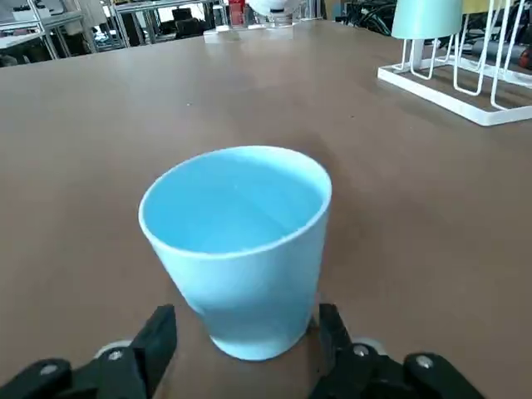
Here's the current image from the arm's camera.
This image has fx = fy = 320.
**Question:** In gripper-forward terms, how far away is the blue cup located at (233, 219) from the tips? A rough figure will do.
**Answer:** about 0.02 meters

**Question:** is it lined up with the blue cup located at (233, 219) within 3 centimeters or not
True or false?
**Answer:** false

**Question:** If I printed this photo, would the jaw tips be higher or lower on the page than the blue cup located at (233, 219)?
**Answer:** lower

